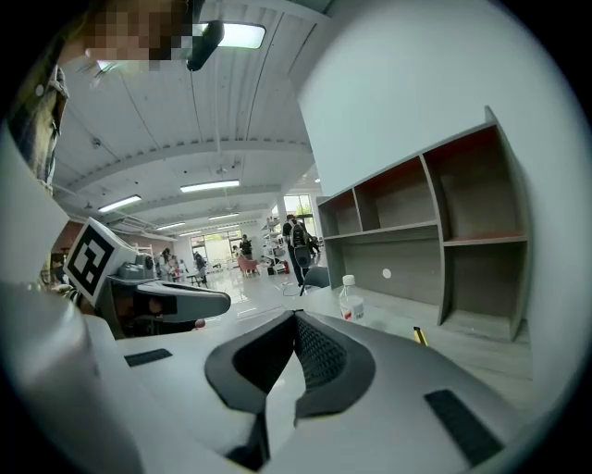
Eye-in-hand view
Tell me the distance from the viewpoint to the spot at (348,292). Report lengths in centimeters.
35.7 centimeters
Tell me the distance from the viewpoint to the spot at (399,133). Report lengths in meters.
0.429 meters
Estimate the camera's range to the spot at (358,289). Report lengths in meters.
0.785 meters
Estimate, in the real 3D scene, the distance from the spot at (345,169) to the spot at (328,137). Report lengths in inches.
11.5 inches
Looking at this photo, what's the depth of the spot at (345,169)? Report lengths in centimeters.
76.3 centimeters
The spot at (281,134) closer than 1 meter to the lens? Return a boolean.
false
